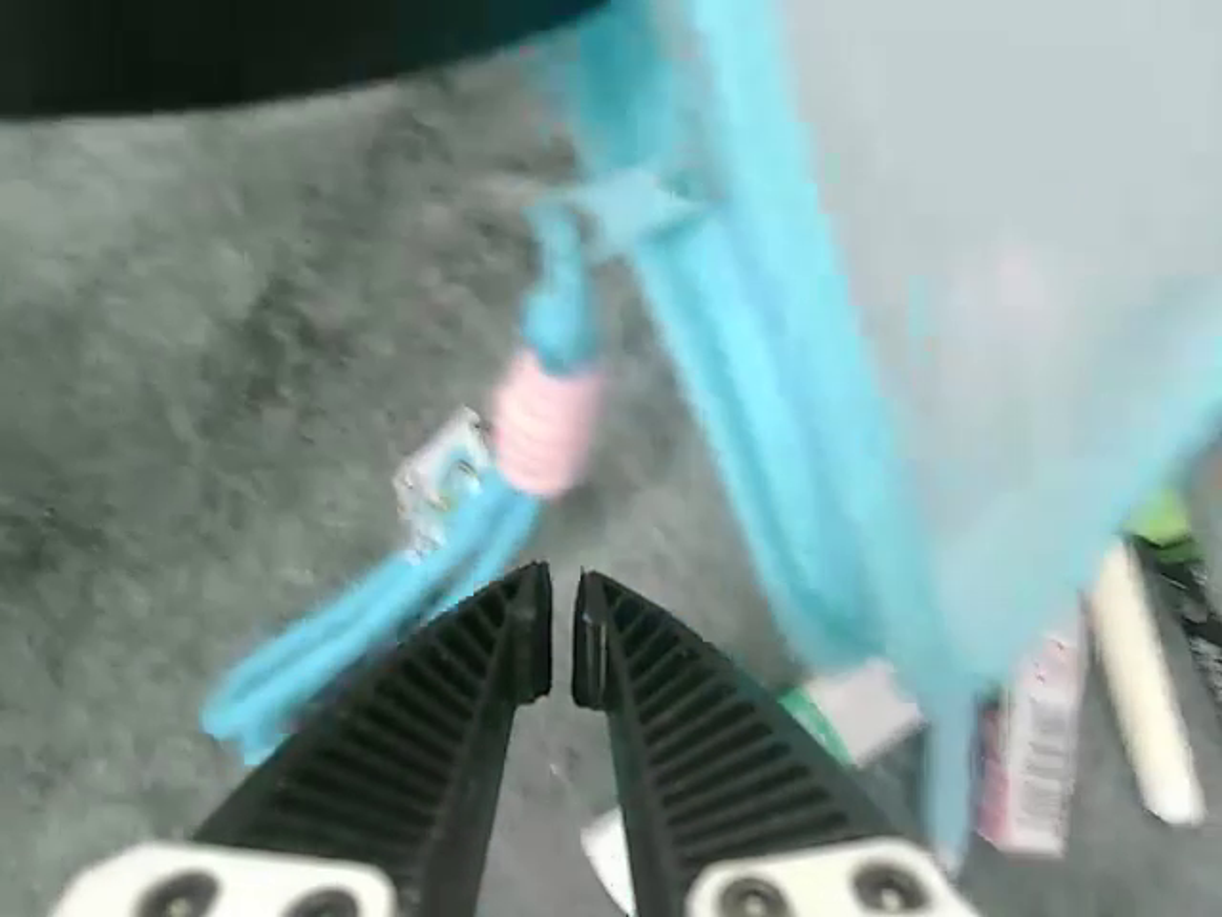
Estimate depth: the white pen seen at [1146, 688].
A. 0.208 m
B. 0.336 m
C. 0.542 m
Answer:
A
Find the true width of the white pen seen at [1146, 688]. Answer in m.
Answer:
0.015 m
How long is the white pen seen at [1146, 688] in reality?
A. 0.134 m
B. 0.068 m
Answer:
B
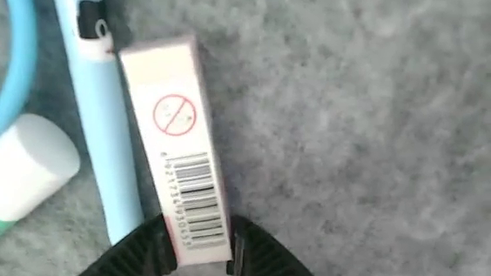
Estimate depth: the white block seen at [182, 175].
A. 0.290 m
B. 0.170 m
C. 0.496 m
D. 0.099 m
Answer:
D
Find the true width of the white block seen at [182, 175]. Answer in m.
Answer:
0.017 m
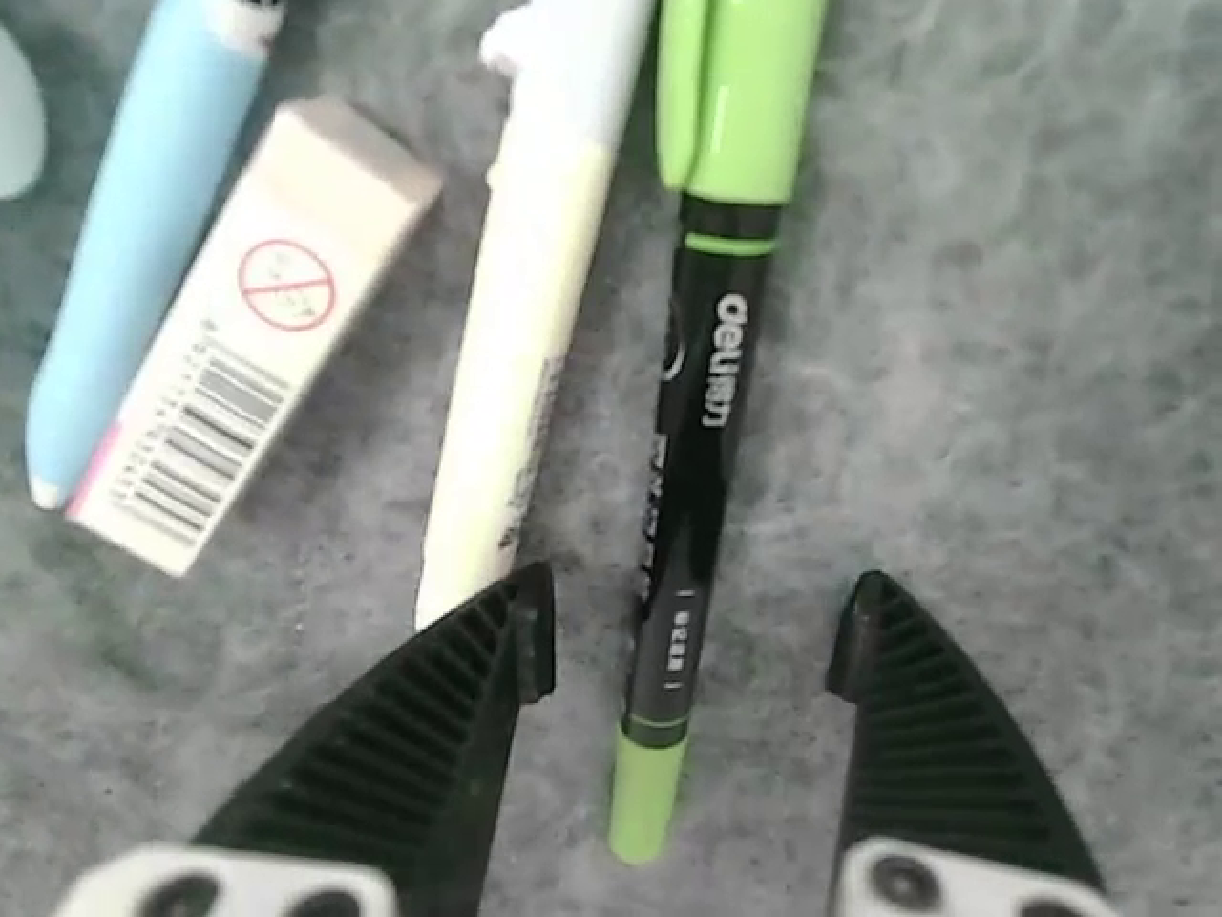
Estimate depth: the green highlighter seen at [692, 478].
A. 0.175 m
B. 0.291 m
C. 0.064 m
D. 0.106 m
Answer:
D
